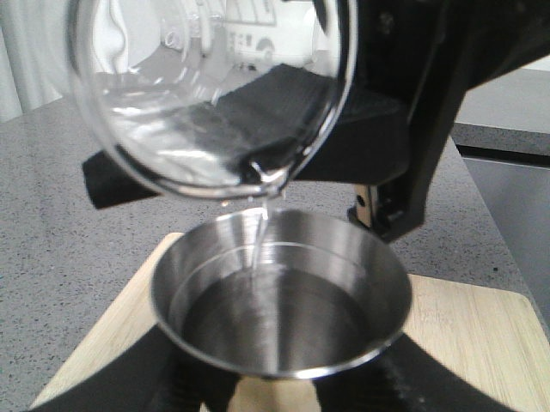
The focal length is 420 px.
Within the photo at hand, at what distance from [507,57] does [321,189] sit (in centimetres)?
37.9

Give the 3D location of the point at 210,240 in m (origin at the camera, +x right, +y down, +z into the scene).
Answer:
(-0.018, 0.014, 0.117)

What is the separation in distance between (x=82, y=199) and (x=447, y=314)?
346 mm

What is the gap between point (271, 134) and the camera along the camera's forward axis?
0.291 feet

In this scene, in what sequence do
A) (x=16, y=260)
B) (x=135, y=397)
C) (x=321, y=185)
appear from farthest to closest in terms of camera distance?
(x=321, y=185)
(x=16, y=260)
(x=135, y=397)

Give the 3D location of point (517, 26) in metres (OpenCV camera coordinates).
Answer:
(0.053, -0.036, 0.094)

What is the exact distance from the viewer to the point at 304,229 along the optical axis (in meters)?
0.128

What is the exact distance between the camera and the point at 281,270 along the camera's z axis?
13.0 centimetres

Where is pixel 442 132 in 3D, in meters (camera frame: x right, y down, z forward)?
(0.043, -0.015, 0.111)

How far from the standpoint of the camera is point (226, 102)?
9.4 centimetres

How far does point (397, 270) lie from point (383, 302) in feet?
0.036

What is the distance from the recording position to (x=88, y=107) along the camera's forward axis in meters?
0.066

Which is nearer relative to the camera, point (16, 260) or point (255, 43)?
point (255, 43)

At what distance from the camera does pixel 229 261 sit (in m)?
0.123

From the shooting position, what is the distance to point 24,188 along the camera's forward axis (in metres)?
0.439

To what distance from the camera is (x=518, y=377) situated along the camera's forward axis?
0.802ft

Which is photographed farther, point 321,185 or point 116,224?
point 321,185

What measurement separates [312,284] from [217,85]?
0.214 ft

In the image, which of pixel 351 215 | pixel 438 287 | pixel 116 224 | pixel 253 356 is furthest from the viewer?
pixel 116 224

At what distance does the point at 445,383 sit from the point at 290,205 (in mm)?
373

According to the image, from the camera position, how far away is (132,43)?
0.107 metres

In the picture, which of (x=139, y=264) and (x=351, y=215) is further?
(x=139, y=264)

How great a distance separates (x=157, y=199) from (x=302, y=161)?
0.366m
